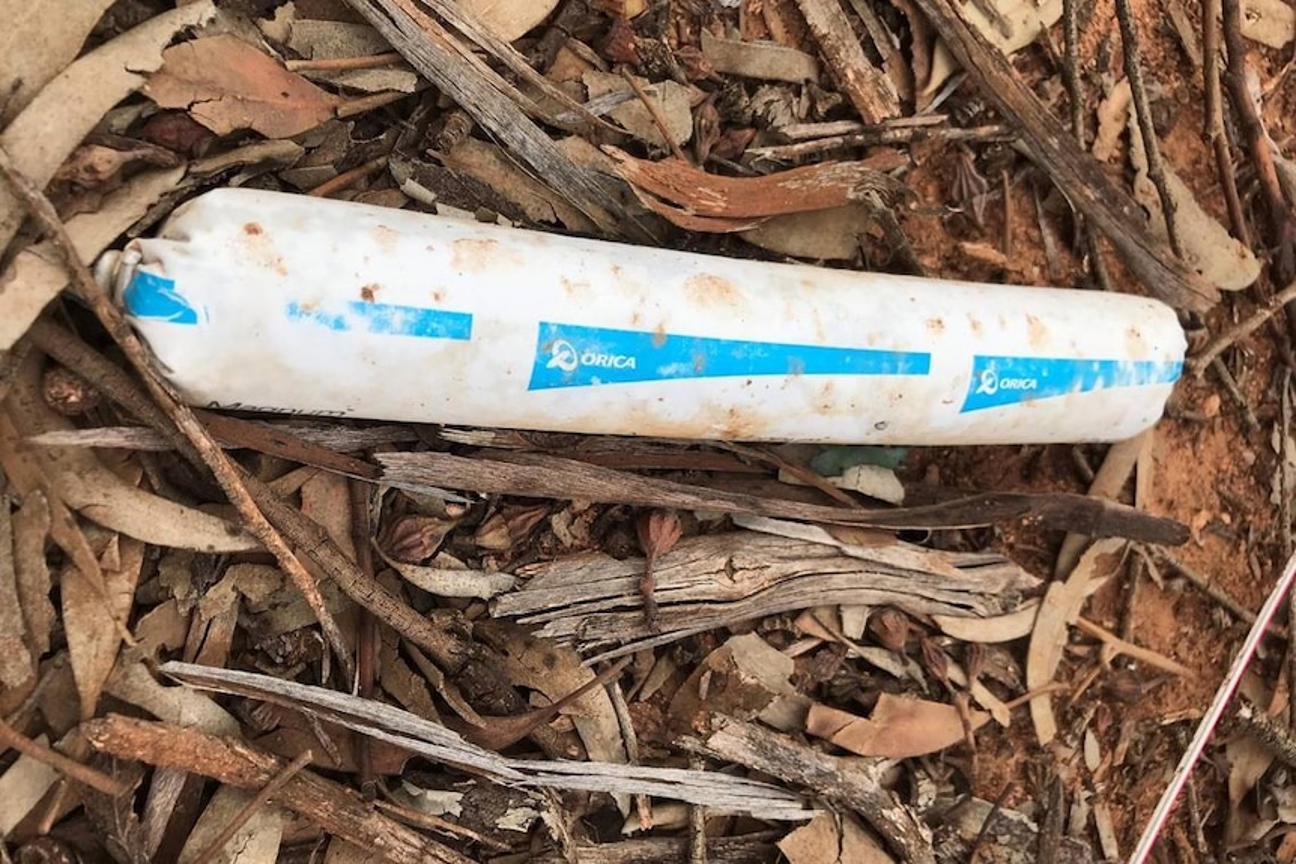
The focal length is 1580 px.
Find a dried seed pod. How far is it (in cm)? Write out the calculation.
Position in the image: (418, 535)
Endpoints: (382, 549), (462, 516)
Size in pixels = √((462 − 382)² + (549 − 516)²) = 87 px
True size ≈ 2.8 cm
Depth = focal length × true size ÷ size in pixels = 1580 × 2.8 ÷ 87 = 50.9 cm
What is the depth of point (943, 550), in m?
0.585
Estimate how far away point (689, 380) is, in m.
0.494
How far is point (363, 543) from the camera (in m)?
0.507
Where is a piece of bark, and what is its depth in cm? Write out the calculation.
Position in the image: (720, 501)
Endpoints: (384, 471), (1183, 531)
Size in pixels = √((1183 − 384)² + (531 − 471)²) = 801 px
True size ≈ 26.9 cm
Depth = focal length × true size ÷ size in pixels = 1580 × 26.9 ÷ 801 = 53.1 cm
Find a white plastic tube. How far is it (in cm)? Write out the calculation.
Position in the image: (621, 332)
Endpoints: (118, 287), (1170, 377)
Size in pixels = √((1170 − 118)² + (377 − 287)²) = 1056 px
True size ≈ 32.4 cm
Depth = focal length × true size ÷ size in pixels = 1580 × 32.4 ÷ 1056 = 48.5 cm
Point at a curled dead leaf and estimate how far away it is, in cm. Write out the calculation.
Position in the image: (753, 193)
Endpoints: (636, 193), (901, 187)
Size in pixels = √((901 − 636)² + (193 − 187)²) = 265 px
True size ≈ 9.0 cm
Depth = focal length × true size ÷ size in pixels = 1580 × 9.0 ÷ 265 = 53.7 cm
